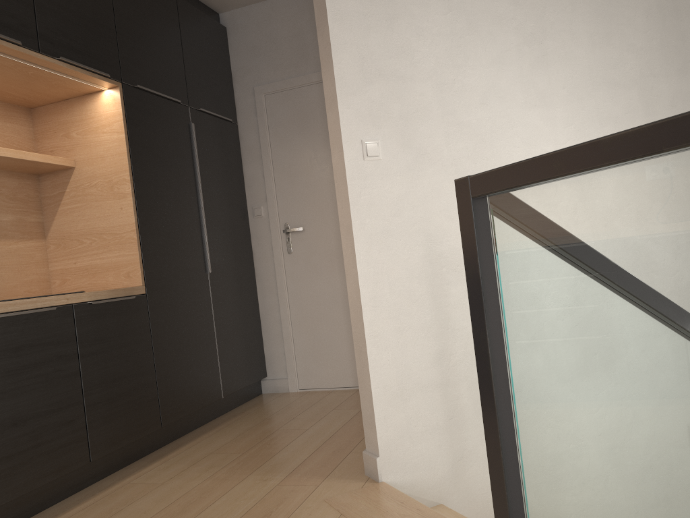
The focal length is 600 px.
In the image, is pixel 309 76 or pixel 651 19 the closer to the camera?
pixel 651 19

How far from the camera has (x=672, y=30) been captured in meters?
3.16

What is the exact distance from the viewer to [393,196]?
2.36 metres

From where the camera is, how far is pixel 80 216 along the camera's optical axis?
3.16 m

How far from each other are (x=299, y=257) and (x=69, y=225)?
1.48 metres

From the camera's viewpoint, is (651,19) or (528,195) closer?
(528,195)

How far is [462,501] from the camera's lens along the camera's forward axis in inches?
95.3

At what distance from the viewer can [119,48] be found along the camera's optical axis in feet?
10.1

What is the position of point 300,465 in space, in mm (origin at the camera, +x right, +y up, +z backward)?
(-190, -888, -2579)

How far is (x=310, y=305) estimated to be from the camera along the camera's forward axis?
4075 millimetres

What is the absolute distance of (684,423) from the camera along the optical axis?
3.07ft

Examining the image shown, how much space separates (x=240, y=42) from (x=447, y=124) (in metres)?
2.26

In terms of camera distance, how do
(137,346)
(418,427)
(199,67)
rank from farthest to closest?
1. (199,67)
2. (137,346)
3. (418,427)

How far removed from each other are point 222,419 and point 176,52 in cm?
221

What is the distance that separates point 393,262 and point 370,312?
219 mm

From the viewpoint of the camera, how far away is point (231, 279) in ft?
12.7

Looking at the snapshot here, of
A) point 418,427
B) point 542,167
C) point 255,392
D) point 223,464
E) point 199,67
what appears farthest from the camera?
point 255,392

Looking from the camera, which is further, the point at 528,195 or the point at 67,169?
the point at 67,169

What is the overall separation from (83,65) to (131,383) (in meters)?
1.53

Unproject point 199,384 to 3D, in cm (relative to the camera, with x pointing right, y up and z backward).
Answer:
(-83, -72, -342)

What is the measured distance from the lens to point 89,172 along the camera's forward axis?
10.3ft

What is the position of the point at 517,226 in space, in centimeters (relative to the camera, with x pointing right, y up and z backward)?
(35, 7, -123)

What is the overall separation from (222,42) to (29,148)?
1.53 metres
